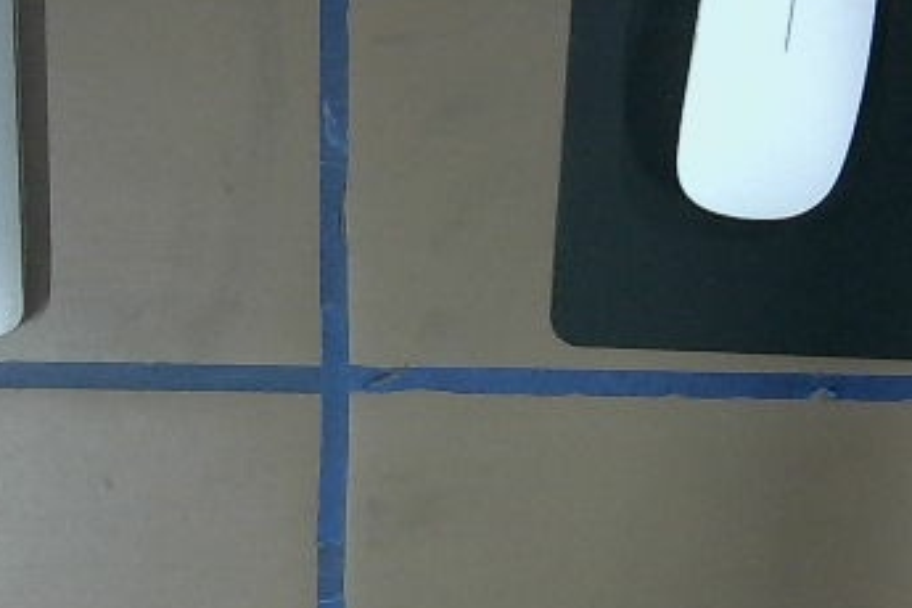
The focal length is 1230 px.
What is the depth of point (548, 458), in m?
0.448
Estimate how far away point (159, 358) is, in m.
0.436
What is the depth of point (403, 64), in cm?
41.8
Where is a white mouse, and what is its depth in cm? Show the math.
Position in the image: (778, 64)
Endpoints: (696, 36), (865, 63)
Span in the image = sqrt((865 - 696)^2 + (63 - 36)^2) = 171 px
Real span: about 5.7 cm
Depth = focal length * real span / span in the image = 1230 * 5.7 / 171 = 41.0 cm
